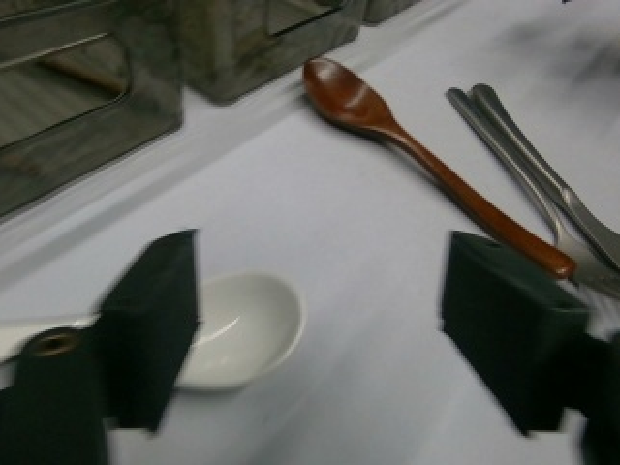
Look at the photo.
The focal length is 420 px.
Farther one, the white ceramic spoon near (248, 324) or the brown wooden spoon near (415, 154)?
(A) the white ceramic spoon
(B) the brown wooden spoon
(B)

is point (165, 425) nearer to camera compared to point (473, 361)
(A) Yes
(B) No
(B)

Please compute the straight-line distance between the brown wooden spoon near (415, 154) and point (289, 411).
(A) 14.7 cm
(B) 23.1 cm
(A)

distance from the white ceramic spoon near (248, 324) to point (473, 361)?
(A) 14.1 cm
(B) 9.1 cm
(B)

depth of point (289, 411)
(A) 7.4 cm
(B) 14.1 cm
(B)

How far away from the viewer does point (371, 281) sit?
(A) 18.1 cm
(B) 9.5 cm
(A)

